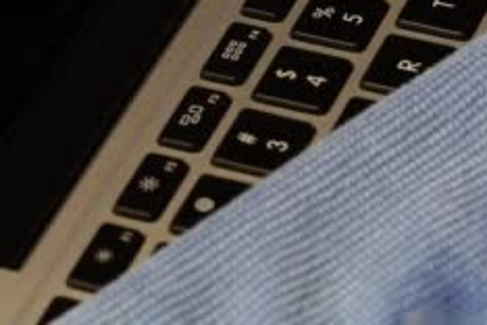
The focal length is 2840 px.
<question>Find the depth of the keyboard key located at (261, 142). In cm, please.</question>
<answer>About 53.8 centimetres.</answer>
